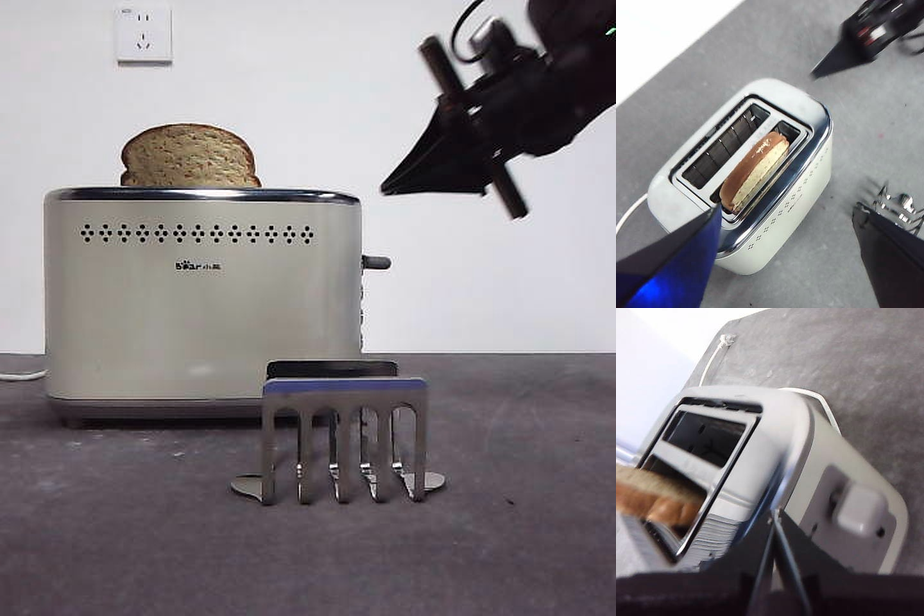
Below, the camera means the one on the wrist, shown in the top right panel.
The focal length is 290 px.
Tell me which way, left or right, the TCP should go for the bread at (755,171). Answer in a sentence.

In the photo, the bread at (755,171) is found to the left of the gripper.

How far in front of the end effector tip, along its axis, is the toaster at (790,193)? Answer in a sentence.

In the pointing direction, the distance still to close between the jaws and the toaster at (790,193) is 8.0 inches.

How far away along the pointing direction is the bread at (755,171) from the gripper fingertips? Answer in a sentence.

The remaining forward travel before the fingers are even with the bread at (755,171) is 7.0 inches.

